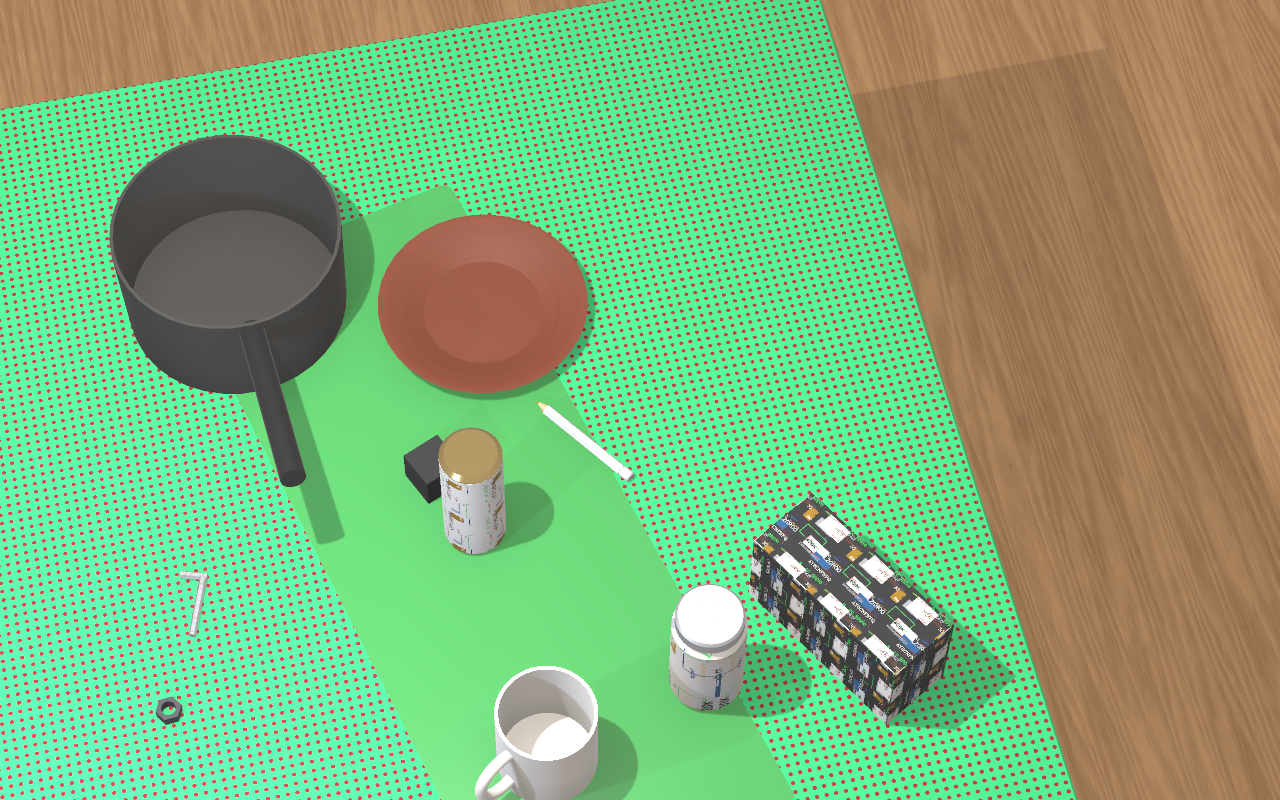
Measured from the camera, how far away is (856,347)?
114.45 inches

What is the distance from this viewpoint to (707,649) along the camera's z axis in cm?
262.6

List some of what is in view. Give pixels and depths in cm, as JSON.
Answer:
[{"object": "cube", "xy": [425, 468], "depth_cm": 279.9}, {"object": "mug", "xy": [543, 737], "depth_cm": 270.9}]

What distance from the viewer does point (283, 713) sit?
272.1 centimetres

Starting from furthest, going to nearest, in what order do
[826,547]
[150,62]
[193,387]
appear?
[150,62] → [193,387] → [826,547]

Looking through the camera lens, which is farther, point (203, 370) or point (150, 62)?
point (150, 62)

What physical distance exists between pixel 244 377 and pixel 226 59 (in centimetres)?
134.4

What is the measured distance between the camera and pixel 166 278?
292.9cm

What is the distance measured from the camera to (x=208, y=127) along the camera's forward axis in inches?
118.76

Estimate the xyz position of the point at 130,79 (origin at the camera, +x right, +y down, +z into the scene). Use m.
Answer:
(-0.639, -0.402, 4.101)

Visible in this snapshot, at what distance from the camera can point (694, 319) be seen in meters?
2.92

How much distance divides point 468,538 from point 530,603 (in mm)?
76

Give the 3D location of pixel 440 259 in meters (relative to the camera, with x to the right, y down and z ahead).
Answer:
(-0.179, -0.126, 2.937)

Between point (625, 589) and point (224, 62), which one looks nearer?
point (625, 589)

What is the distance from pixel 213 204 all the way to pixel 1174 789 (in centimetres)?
134.0

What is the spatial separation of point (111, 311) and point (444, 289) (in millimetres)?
297

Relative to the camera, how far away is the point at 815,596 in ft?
8.77

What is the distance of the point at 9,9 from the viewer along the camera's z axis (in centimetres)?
415.3
